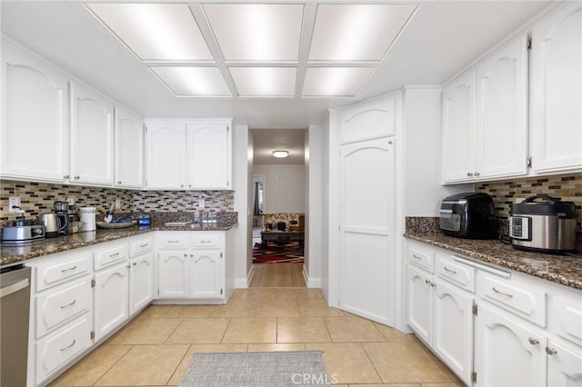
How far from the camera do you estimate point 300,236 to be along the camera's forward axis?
6.81 metres

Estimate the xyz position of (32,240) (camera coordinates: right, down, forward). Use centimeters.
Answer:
(-185, 33, 183)

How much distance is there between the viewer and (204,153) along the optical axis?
331 centimetres

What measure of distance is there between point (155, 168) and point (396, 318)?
3217 millimetres

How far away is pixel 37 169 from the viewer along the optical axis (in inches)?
73.4

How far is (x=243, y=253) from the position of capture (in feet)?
11.9

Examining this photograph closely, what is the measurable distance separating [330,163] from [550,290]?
6.75 feet

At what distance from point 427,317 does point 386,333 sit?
506 millimetres

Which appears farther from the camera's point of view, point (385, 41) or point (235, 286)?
point (235, 286)

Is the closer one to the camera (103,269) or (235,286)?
(103,269)

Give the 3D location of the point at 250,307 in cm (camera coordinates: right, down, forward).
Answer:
(-46, 130, 292)

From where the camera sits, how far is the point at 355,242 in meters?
2.74

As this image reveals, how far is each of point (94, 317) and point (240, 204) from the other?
2.00 m

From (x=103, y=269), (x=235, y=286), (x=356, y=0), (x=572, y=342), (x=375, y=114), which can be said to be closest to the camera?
(x=572, y=342)

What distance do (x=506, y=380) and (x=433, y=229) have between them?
1.23m

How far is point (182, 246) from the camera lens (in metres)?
2.95

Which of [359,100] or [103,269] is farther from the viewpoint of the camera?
[359,100]

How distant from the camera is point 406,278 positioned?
7.76 feet

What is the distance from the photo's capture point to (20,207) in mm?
2025

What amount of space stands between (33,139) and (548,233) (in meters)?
3.34

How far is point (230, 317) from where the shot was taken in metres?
2.67

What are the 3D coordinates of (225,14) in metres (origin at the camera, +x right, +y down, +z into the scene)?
(-0.37, -1.01, 1.45)

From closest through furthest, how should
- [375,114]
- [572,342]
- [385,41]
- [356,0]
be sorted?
[572,342]
[356,0]
[385,41]
[375,114]
